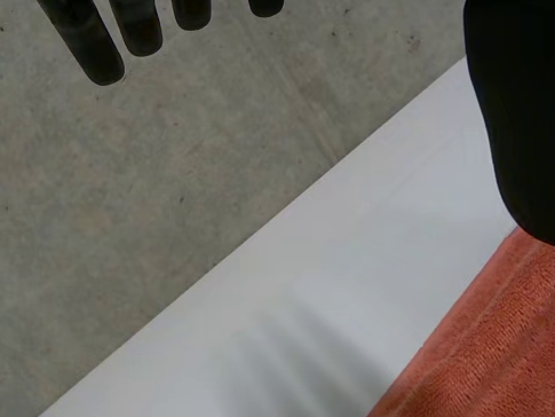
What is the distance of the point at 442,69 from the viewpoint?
0.70m

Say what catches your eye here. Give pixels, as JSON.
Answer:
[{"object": "orange towel", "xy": [529, 367]}]

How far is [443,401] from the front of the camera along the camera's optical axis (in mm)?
254

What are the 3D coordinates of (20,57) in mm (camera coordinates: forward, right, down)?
(487, -286, -167)

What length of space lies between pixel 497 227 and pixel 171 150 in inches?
15.17

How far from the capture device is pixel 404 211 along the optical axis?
44.4 cm

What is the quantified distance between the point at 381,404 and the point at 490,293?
10.0 centimetres

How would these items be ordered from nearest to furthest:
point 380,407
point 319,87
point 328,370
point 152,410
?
1. point 380,407
2. point 328,370
3. point 152,410
4. point 319,87

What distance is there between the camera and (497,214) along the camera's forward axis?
362 mm

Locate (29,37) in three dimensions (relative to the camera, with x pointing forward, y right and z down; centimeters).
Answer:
(48.6, -27.6, -19.0)

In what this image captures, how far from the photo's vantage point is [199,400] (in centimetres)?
40.0

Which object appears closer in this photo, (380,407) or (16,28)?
(380,407)

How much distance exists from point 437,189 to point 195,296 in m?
0.32

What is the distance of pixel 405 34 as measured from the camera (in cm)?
66.4

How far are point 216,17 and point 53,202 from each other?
301mm

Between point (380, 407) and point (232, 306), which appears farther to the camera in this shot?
point (232, 306)

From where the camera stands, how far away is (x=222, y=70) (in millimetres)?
573

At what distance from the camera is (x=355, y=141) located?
66.0 centimetres
